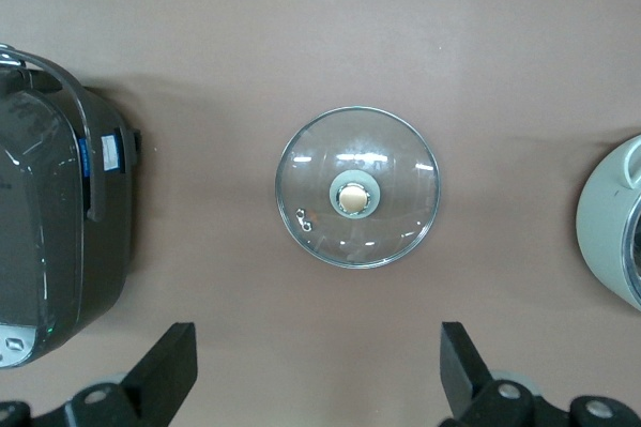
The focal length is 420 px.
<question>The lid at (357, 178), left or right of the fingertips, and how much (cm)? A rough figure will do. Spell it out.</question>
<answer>three centimetres right</answer>
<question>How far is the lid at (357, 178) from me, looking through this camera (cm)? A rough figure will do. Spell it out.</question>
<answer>fifty-seven centimetres</answer>
